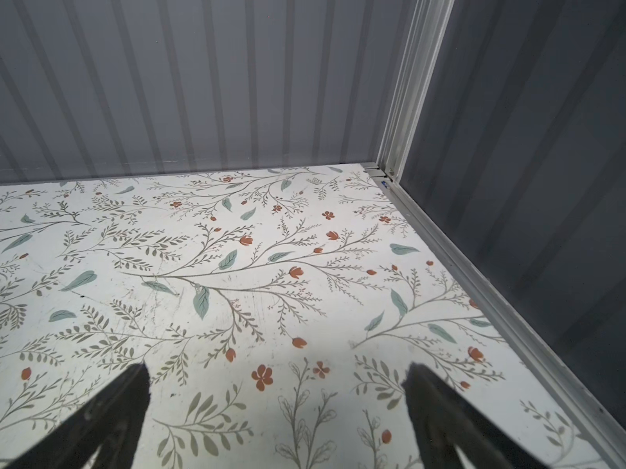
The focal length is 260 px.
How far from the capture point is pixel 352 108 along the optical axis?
46.4 centimetres

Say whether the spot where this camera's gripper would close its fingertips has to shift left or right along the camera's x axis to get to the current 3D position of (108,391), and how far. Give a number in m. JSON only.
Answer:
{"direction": "left", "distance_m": 0.047}

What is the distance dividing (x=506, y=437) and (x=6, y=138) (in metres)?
0.620

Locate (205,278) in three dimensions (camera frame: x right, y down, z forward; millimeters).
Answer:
(-113, 42, 262)

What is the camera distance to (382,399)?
0.660 ft

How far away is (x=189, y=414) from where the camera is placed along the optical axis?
6.91 inches

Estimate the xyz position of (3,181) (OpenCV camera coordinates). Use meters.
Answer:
(-0.524, -0.085, 0.378)

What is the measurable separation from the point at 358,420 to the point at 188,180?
369 millimetres

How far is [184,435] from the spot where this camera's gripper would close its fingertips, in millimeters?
127

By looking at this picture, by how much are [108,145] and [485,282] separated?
1.920 ft

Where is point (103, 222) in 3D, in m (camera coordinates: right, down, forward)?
(-0.269, -0.014, 0.306)

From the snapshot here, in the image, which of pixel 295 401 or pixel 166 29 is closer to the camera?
pixel 295 401

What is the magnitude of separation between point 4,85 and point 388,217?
56.5 centimetres

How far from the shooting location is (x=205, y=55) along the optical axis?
360 mm

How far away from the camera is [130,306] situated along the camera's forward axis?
0.229 m

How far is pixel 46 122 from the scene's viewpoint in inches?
13.83

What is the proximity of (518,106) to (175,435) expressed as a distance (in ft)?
1.393

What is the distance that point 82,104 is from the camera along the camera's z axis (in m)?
0.352

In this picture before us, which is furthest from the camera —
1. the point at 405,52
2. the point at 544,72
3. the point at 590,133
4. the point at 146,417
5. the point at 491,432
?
the point at 405,52

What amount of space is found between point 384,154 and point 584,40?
28.5 cm

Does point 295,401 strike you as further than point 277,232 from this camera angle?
No

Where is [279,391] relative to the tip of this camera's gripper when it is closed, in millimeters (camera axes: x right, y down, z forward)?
(-12, 60, 100)

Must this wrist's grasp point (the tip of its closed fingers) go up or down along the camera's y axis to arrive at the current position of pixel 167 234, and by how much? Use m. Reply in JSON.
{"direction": "up", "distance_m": 0.048}

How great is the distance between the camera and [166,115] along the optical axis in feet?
1.285

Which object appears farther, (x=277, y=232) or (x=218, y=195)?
(x=218, y=195)

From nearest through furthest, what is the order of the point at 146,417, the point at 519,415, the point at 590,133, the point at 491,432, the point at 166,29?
the point at 491,432 → the point at 146,417 → the point at 519,415 → the point at 590,133 → the point at 166,29

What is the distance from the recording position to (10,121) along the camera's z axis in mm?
337
